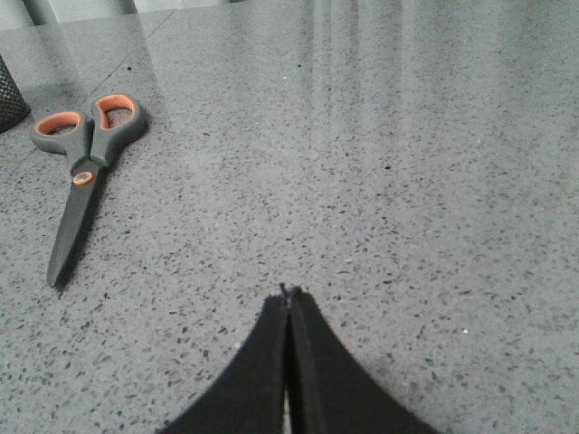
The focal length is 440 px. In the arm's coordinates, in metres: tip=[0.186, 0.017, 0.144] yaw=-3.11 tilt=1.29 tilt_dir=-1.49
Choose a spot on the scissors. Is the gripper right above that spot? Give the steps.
Scissors: at (86, 163)
Going straight down, the gripper lands at: (318, 405)
Offset right in the image ≈ -0.129 m
Offset up in the image ≈ 0.162 m
Image right, in the arm's axes = (cos(yaw), sin(yaw)) = (cos(-3.11), sin(-3.11)) = (-1.000, -0.032)
Image up, in the arm's axes = (-sin(yaw), cos(yaw)) = (0.032, -1.000)
Move = offset right × image right + offset up × image up = -0.129 × (-1.000, -0.032) + 0.162 × (0.032, -1.000) = (0.134, -0.158) m
New position = tip + move = (0.186, 0.017) + (0.134, -0.158) = (0.320, -0.141) m
Length of the move = √(0.134² + (-0.158)²) = 0.207 m
Lined up (within 0.02 m)? 0.207 ≥ 0.02, so no
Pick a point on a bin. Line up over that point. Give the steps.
Bin: at (10, 90)
Going straight down, the gripper lands at: (318, 405)
Offset right in the image ≈ -0.222 m
Offset up in the image ≈ 0.269 m
Image right, in the arm's axes = (cos(yaw), sin(yaw)) = (cos(-3.11), sin(-3.11)) = (-1.000, -0.032)
Image up, in the arm's axes = (-sin(yaw), cos(yaw)) = (0.032, -1.000)
Move = offset right × image right + offset up × image up = -0.222 × (-1.000, -0.032) + 0.269 × (0.032, -1.000) = (0.231, -0.262) m
New position = tip + move = (0.186, 0.017) + (0.231, -0.262) = (0.417, -0.245) m
Length of the move = √(0.231² + (-0.262)²) = 0.349 m
Lined up before the move (within 0.02 m)? 0.349 ≥ 0.02, so no
